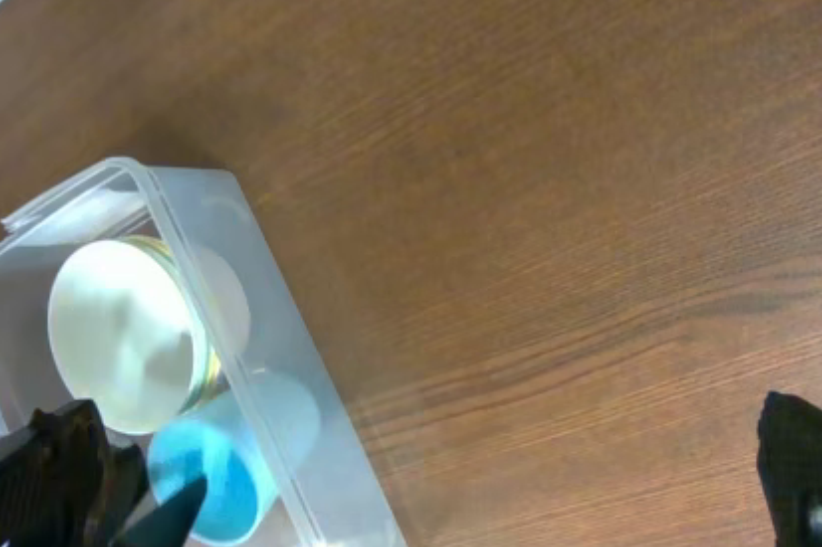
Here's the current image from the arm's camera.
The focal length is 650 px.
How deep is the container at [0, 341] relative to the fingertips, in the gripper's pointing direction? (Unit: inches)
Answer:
10 in
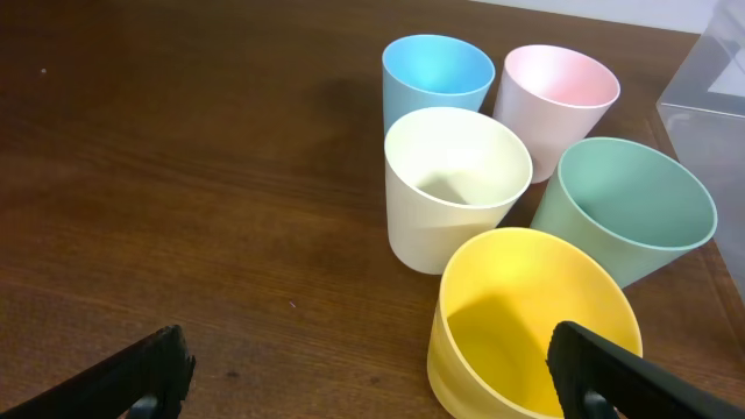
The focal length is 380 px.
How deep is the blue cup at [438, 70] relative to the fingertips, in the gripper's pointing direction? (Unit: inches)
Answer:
9 in
